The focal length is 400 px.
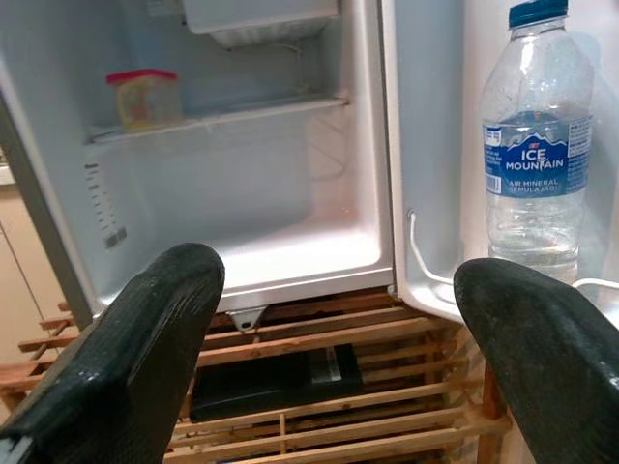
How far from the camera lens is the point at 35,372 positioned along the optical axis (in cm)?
43.4

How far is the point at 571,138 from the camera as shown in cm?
22.9

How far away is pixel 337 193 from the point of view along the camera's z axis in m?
0.635

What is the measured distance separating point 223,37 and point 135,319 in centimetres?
53.2

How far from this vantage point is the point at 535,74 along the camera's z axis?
0.228m

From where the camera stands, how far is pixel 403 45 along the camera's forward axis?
0.908 ft

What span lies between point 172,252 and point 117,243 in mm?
492

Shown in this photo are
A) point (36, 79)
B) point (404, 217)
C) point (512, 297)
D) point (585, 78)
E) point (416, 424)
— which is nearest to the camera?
point (512, 297)

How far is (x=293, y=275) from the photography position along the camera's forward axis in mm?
481

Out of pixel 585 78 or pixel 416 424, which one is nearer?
pixel 585 78

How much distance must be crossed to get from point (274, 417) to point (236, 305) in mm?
201

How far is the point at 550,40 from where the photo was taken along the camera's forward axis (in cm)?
22.0

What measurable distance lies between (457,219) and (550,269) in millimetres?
91

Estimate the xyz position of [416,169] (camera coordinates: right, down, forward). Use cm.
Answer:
(8.1, -4.9, 30.8)

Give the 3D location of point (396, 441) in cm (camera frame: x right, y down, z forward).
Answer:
(10.8, 27.3, 50.7)

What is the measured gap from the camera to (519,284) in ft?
0.254

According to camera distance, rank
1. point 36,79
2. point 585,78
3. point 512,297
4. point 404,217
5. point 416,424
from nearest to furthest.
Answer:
point 512,297 < point 585,78 < point 404,217 < point 36,79 < point 416,424

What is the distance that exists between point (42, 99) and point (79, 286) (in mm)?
210

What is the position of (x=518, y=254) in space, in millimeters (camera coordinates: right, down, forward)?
(139, 15, 264)

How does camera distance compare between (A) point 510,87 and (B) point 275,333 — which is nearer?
(A) point 510,87

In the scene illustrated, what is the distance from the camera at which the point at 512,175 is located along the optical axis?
247 millimetres

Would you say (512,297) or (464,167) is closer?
(512,297)

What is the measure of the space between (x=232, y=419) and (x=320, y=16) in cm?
54.9
